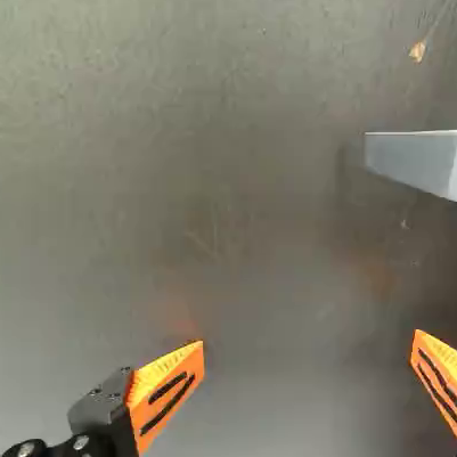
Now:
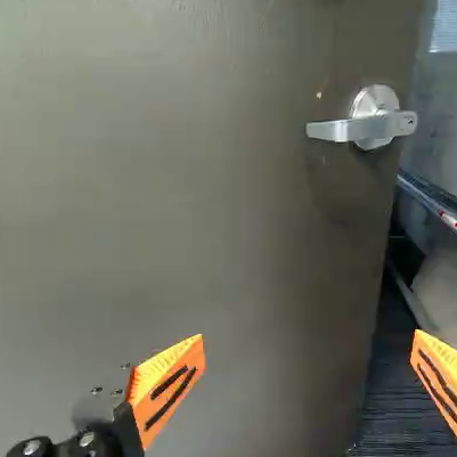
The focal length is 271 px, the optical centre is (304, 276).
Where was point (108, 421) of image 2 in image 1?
on the gripper
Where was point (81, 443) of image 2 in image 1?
on the gripper
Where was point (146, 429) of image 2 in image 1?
on the gripper
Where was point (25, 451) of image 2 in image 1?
on the gripper
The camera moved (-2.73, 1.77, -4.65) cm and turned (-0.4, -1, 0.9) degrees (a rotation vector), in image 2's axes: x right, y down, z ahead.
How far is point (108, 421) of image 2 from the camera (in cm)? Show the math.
In image 1: it moves with the camera, so can't triangulate
Depth: about 10.3 cm
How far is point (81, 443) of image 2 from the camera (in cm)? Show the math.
In image 1: it moves with the camera, so can't triangulate
Depth: about 9.8 cm
